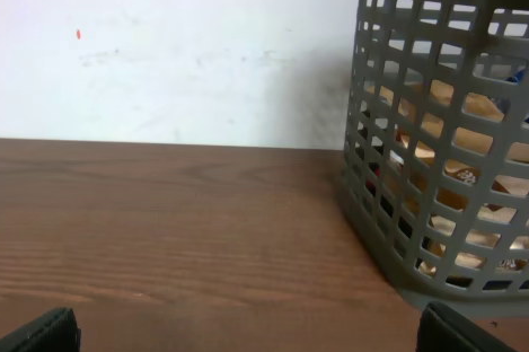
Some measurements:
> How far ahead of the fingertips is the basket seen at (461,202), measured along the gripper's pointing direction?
16.9 centimeters
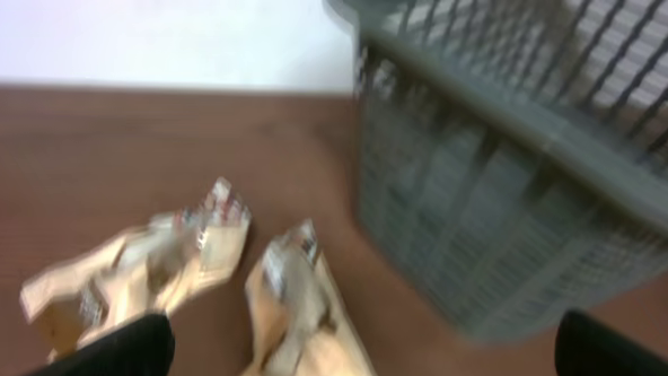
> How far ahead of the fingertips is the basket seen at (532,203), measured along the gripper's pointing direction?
11.3 centimeters
